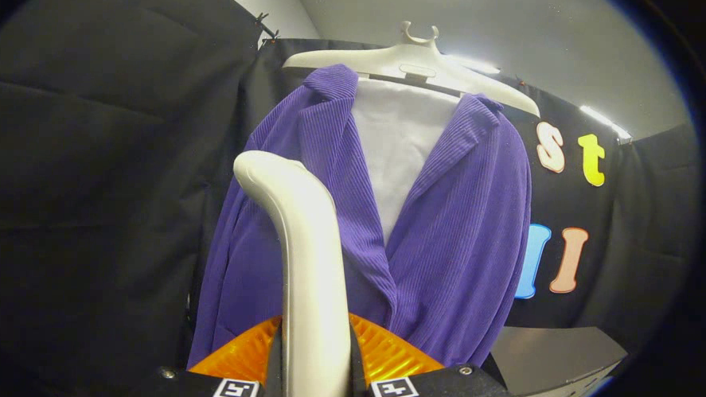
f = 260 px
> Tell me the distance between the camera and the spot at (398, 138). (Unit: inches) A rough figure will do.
about 12 in
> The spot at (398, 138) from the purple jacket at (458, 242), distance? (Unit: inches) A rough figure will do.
about 6 in
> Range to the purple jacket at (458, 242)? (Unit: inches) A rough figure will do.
about 10 in
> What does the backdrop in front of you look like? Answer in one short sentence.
It is a black fabric backdrop with a pale wall or ceiling visible above it.
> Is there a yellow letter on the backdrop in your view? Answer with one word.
Yes
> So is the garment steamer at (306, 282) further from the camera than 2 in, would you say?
yep
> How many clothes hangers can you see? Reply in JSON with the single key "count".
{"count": 1}
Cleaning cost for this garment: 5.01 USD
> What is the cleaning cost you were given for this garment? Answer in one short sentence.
The cleaning cost is 5.01 USD.
